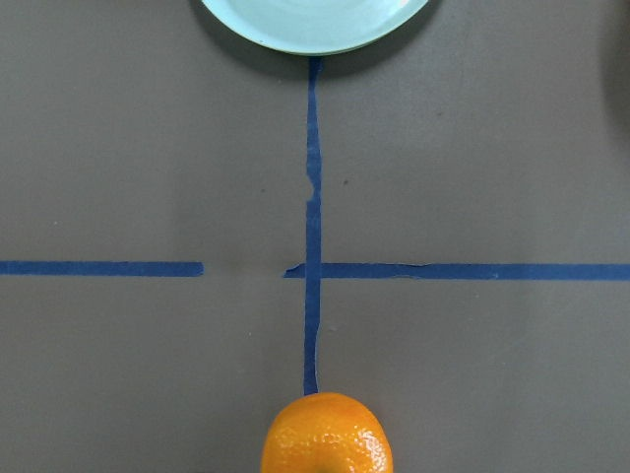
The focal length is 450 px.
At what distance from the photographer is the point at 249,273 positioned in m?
0.30

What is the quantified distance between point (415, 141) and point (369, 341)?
5.19 inches

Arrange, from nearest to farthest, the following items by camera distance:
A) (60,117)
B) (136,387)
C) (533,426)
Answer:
(533,426) → (136,387) → (60,117)

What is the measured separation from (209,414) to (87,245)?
0.14m

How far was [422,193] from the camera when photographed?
0.958 feet

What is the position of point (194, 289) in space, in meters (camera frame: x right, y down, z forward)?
(-0.080, 0.036, 0.300)

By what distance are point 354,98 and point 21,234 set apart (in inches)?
9.75

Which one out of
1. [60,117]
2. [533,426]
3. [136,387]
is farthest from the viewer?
[60,117]

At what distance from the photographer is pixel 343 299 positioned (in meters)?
0.29

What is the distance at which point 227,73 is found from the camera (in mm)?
311

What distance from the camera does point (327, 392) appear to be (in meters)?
0.28

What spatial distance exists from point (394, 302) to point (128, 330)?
0.18m

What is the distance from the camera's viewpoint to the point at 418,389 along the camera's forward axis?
0.28m

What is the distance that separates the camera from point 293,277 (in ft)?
0.97

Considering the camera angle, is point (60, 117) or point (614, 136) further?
point (60, 117)

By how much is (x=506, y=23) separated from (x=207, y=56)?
20.1 cm

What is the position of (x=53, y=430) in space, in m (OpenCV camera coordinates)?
(-0.174, 0.130, 0.301)

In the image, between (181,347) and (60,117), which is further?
(60,117)

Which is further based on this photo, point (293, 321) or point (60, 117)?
point (60, 117)

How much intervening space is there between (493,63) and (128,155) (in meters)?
0.25

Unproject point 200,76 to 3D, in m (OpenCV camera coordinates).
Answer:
(-0.080, -0.109, 0.313)

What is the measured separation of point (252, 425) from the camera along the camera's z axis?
0.29 m

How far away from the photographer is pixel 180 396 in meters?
0.29
